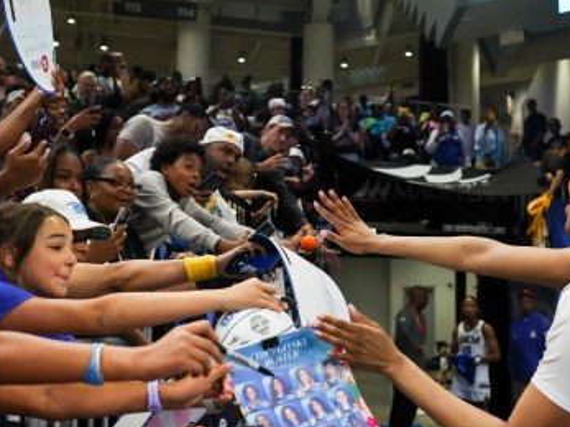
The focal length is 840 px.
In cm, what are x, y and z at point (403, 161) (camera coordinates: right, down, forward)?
(159, -70, 1121)

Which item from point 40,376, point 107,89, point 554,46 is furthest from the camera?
point 554,46

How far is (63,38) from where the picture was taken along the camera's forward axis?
27.2 metres

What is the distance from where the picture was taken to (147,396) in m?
2.21

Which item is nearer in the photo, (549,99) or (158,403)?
(158,403)

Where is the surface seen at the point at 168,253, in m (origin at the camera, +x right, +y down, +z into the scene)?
(-0.65, 0.23, 4.81)

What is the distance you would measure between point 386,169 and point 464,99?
521 inches

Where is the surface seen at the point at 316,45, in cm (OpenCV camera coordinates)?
(92, -489, 2458)

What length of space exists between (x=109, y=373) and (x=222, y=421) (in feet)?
9.32

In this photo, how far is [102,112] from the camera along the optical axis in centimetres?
787

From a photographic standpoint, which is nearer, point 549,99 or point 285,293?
point 285,293

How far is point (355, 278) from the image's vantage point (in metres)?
17.5

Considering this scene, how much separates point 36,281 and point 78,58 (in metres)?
26.3

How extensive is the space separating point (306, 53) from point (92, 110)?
20924 millimetres

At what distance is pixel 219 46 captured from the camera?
27506 millimetres

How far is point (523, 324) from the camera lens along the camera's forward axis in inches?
386

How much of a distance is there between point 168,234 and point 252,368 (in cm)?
285

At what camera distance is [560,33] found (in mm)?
19851

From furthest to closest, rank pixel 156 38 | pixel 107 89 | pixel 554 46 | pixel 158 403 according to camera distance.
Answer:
pixel 156 38
pixel 554 46
pixel 107 89
pixel 158 403

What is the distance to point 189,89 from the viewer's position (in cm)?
1321

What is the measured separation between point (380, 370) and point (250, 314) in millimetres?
629

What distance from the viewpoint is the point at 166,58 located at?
28499 millimetres

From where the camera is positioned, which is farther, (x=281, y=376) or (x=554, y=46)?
(x=554, y=46)
